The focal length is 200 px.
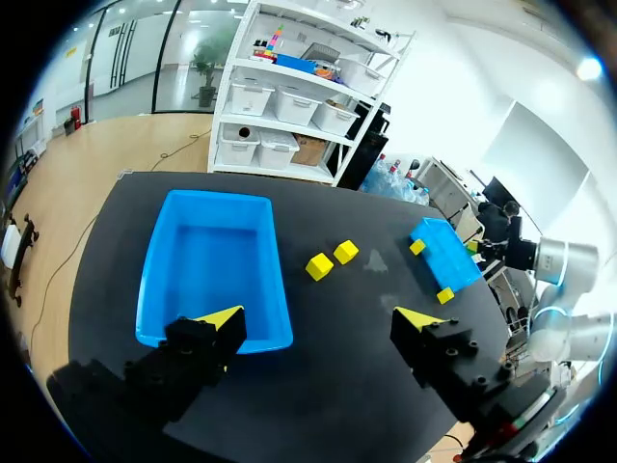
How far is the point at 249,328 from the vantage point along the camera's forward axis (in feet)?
0.787

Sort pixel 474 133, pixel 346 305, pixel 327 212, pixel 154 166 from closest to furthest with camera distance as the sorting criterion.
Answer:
pixel 346 305, pixel 327 212, pixel 154 166, pixel 474 133

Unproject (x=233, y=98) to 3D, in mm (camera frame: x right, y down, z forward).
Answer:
(-568, -927, 1057)

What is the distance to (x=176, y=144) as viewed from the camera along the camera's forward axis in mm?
1581

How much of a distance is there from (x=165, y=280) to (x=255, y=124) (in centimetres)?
132.8

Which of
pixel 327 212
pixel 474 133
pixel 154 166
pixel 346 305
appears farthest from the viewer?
pixel 474 133

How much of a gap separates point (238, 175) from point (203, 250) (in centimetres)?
23.0

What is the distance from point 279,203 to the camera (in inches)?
17.13

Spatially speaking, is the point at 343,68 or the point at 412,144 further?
the point at 412,144

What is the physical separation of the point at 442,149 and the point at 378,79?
172.9 cm

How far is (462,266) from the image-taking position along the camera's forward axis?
529 millimetres

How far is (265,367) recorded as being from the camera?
0.214 m

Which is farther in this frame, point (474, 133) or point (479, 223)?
point (474, 133)

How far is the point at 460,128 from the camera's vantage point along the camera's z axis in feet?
6.612

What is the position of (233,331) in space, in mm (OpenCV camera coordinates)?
(-43, 49, 90)

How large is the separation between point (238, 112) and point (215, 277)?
1.346m

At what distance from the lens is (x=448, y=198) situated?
266.6 cm

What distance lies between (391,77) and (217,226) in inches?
62.58

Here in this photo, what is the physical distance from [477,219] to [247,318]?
2121 mm

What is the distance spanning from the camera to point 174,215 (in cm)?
26.8

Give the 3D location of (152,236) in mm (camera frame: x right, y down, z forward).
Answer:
(-206, 1, 192)

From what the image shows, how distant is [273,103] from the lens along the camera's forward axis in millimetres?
1313

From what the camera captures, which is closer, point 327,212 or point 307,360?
point 307,360
